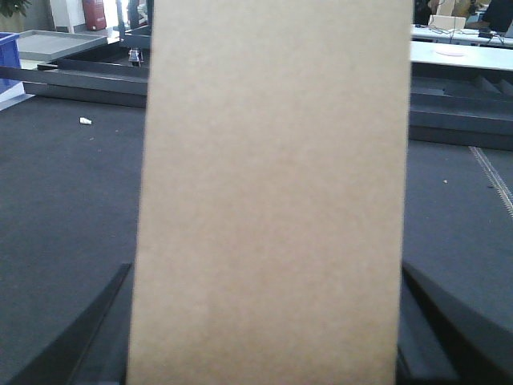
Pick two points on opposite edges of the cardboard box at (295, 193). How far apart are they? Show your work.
Actual size ~ 5.6 cm
Endpoints: (142, 185), (403, 199)
Size in the image = sqrt((403 - 142)**2 + (199 - 185)**2) = 261 px
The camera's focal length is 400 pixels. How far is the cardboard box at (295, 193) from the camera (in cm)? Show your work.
Distance = focal length * actual size / size in the image = 400 * 5.6 / 261 = 8.6 cm
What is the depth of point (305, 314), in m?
0.083
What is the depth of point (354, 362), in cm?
8.2
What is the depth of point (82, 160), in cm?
88.4
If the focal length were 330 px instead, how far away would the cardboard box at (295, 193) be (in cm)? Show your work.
Distance = focal length * actual size / size in the image = 330 * 5.6 / 261 = 7.1 cm
